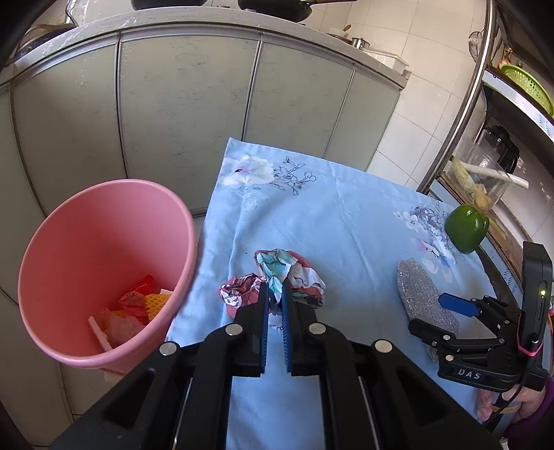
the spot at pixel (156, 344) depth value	0.12 m.
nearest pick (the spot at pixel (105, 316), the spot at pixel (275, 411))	The spot at pixel (275, 411).
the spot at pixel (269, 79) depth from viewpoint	0.54 m.
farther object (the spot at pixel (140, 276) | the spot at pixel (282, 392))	The spot at pixel (140, 276).
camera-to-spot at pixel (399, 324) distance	0.18 m.
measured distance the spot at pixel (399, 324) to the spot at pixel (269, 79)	0.70 m.
